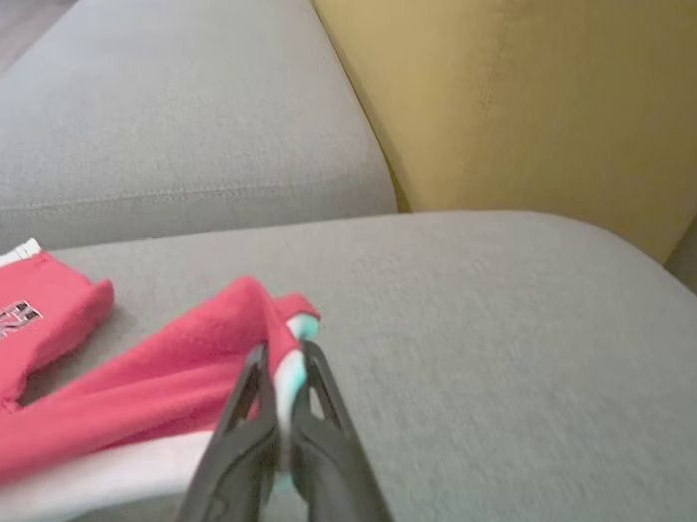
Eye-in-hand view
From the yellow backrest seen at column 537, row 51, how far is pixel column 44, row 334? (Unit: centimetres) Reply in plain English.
The estimated distance from pixel column 44, row 334 to the yellow backrest seen at column 537, row 51 is 42.8 cm.
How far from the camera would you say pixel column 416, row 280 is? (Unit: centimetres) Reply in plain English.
From the lens, pixel column 416, row 280 is about 32.9 cm away.
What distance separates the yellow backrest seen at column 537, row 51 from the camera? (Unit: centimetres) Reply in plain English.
The yellow backrest seen at column 537, row 51 appears at a camera distance of 44.4 cm.
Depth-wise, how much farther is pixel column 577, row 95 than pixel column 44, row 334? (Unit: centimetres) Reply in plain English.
The depth gap between pixel column 44, row 334 and the farther pixel column 577, row 95 is 22.7 cm.
